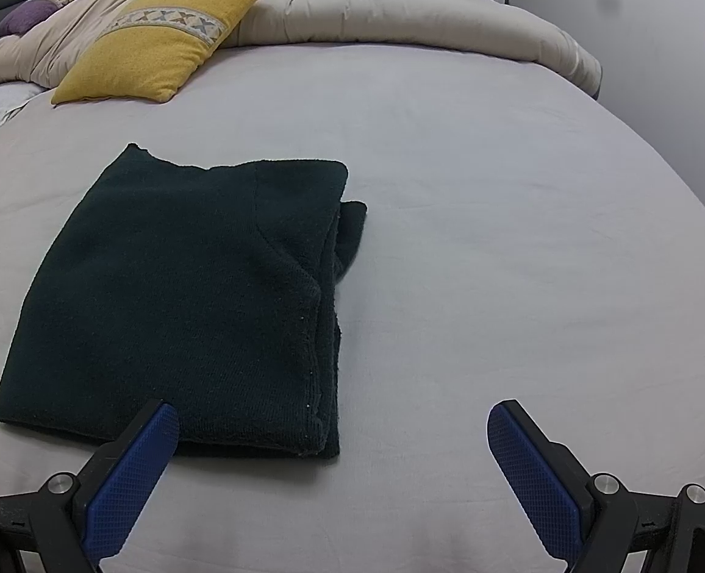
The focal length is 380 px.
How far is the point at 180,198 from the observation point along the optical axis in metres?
0.251

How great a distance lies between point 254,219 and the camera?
0.237m

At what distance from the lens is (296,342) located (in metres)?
0.178

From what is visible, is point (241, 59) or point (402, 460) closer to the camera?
point (402, 460)

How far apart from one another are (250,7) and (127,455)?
2.753ft

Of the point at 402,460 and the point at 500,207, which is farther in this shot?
the point at 500,207

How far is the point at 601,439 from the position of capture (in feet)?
0.560

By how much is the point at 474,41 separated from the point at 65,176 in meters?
0.828

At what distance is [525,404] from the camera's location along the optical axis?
18.9cm

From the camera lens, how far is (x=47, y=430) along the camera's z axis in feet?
0.522

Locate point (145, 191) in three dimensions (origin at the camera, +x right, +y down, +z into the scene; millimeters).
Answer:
(-161, -75, 255)

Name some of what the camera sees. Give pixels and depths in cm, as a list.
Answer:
- garment (197, 302): 19.4 cm

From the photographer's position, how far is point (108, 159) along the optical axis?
0.377m

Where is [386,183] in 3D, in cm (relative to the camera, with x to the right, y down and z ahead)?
(3.1, -9.4, 33.3)

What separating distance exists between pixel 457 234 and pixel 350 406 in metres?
0.165

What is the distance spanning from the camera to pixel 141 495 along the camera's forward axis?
7.5 cm

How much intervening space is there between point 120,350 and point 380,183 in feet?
0.831

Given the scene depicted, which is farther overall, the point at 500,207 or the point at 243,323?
the point at 500,207
